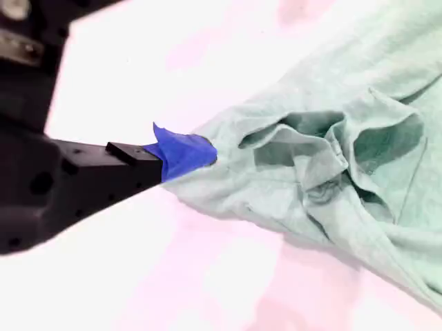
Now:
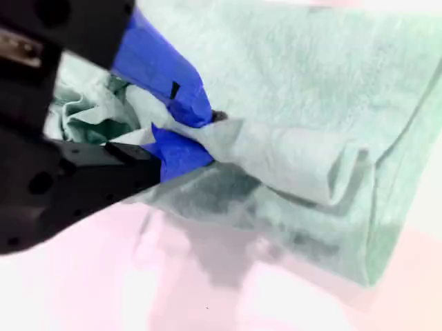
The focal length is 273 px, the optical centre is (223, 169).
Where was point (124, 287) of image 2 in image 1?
out of view
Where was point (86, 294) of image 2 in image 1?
out of view
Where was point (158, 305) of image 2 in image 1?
out of view
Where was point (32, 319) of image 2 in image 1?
out of view
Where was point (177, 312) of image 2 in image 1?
out of view
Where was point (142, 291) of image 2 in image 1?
out of view
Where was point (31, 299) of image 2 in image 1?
out of view
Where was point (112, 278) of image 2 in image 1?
out of view
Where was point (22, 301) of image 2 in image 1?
out of view
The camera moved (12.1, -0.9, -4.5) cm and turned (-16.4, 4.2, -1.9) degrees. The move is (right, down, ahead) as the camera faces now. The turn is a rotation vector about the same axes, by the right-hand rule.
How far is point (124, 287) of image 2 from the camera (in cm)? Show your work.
Match in image 1: out of view, so can't triangulate
Depth by eye ~ 15.1 cm
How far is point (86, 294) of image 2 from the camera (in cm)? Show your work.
Match in image 1: out of view, so can't triangulate
Depth by eye ~ 17.4 cm
